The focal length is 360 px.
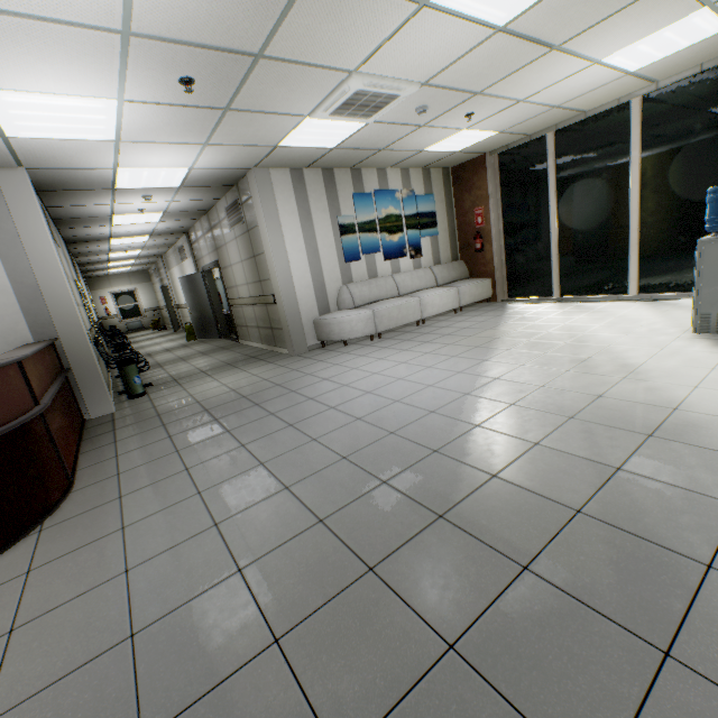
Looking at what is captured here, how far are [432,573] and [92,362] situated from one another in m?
5.40

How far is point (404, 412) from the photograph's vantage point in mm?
3461

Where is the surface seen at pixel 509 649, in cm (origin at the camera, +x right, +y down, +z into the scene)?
(55, 105, 130)

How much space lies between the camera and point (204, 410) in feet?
15.1

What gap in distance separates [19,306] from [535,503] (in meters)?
6.09

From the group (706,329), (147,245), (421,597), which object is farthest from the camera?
(147,245)

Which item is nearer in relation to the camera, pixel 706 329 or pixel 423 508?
pixel 423 508

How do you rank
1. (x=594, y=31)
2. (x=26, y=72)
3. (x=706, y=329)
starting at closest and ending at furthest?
(x=26, y=72), (x=594, y=31), (x=706, y=329)

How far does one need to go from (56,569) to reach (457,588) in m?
2.33

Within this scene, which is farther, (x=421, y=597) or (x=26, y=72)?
(x=26, y=72)

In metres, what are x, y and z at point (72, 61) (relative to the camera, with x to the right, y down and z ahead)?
(-2.19, -2.27, 2.74)

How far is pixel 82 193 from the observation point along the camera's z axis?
5.74m

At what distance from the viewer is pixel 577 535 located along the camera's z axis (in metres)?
1.73

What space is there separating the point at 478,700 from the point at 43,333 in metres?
5.98

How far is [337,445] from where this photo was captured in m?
3.04

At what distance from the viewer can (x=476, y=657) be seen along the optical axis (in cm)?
130

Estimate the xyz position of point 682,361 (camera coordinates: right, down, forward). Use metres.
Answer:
(3.12, 0.03, 3.46)

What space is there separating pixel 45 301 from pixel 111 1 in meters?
3.82

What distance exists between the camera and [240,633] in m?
1.55

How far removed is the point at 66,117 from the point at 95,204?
11.8ft

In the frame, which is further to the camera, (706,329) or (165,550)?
(706,329)

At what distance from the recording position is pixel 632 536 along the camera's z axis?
5.48 feet

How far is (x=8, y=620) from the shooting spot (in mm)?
1840
